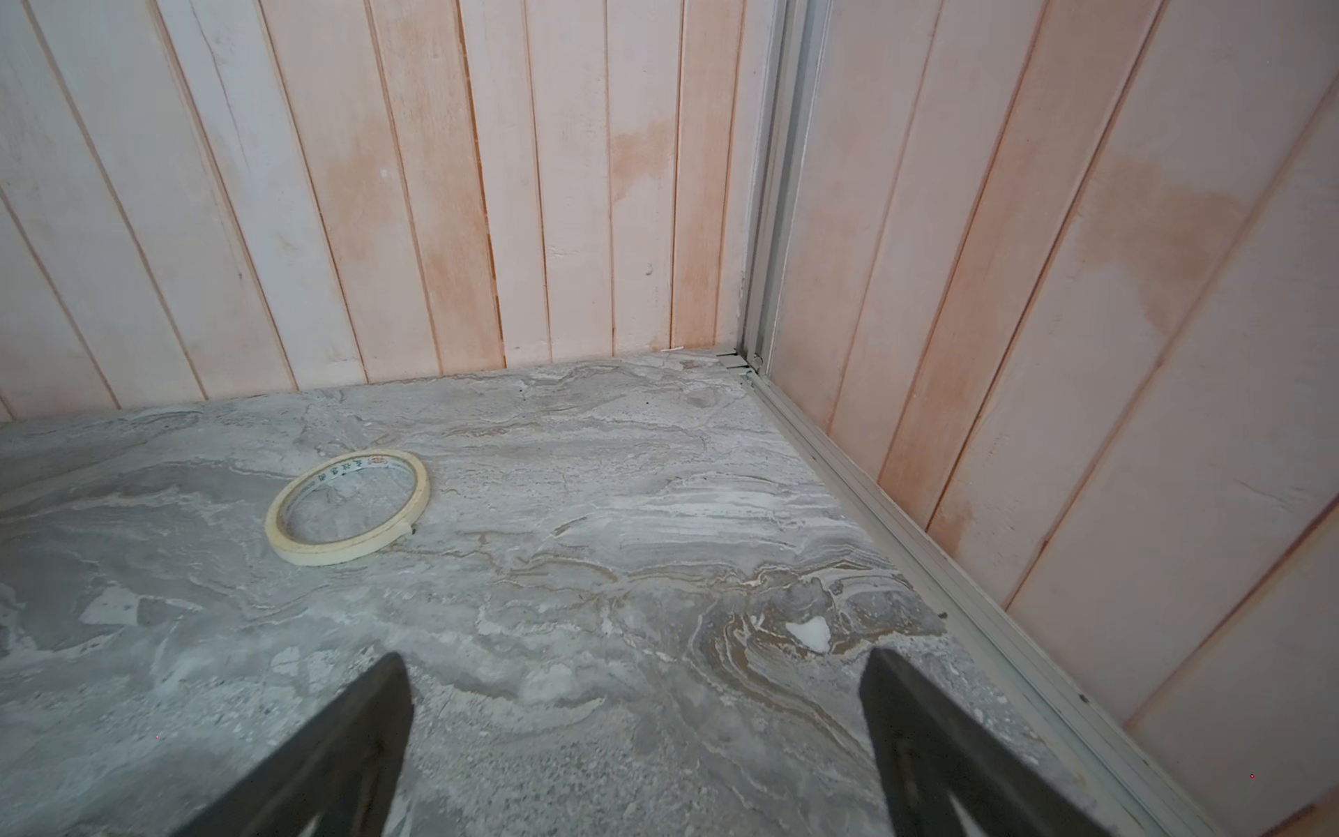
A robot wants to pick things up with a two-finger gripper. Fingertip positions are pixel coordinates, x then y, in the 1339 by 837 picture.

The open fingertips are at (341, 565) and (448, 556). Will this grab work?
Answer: No

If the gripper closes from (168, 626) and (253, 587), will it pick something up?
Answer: No

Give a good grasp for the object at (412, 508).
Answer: [[395, 487], [441, 469]]

